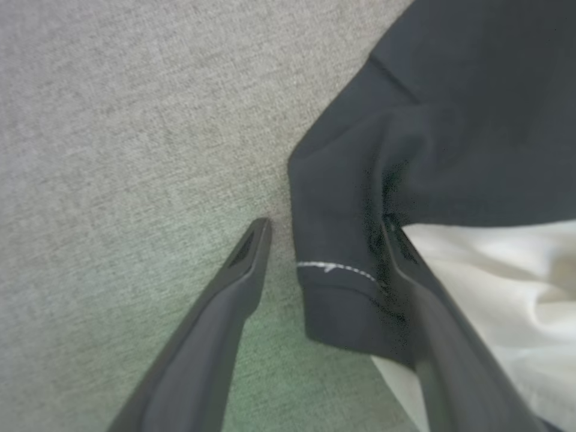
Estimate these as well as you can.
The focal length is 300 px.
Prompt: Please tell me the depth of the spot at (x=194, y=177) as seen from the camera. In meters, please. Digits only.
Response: 0.097

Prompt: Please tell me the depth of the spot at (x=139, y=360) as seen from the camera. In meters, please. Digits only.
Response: 0.099

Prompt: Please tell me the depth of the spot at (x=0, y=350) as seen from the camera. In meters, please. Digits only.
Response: 0.101

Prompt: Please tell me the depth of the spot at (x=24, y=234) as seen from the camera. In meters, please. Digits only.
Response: 0.098

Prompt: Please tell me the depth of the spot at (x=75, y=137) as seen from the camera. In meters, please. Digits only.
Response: 0.097

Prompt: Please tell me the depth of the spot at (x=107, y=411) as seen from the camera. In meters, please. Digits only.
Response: 0.101

